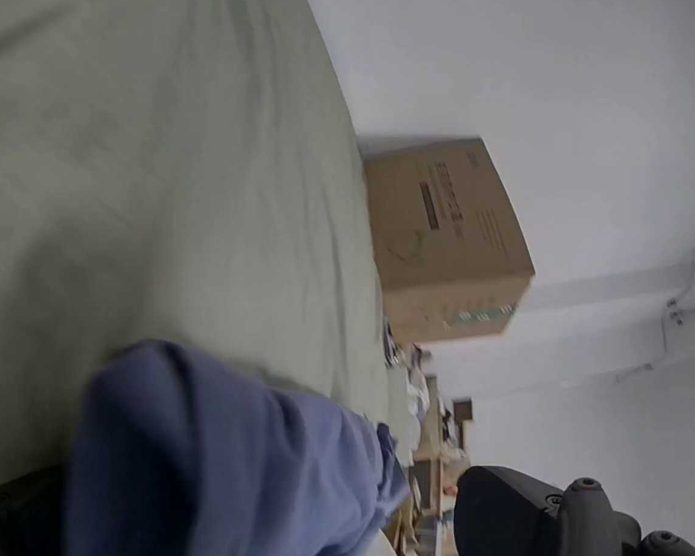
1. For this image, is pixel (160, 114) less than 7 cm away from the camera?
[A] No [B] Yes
A
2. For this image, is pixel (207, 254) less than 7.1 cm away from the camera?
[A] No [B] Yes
A
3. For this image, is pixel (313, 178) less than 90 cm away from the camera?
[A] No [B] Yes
B
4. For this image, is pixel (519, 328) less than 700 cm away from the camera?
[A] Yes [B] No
A
